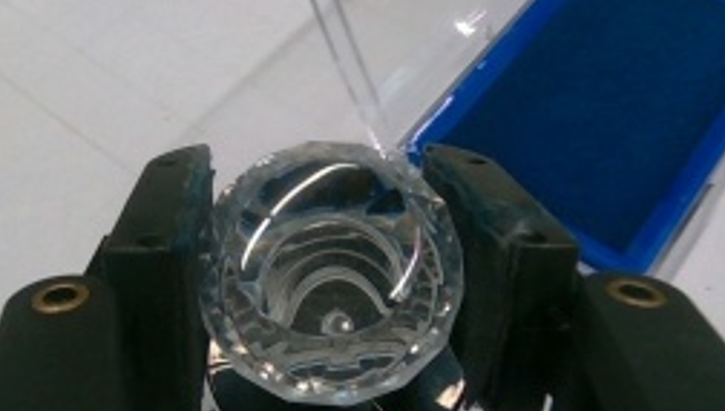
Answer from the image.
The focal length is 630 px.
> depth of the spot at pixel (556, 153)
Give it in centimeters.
About 21.4 cm.
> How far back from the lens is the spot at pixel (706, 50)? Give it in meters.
About 0.236 m.
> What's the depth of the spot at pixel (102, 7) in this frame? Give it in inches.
About 11.0 in.
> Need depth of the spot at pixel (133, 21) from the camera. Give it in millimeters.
About 273 mm.
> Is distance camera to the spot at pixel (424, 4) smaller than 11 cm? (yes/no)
No.
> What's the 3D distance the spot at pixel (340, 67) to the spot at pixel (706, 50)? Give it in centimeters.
About 12.9 cm.
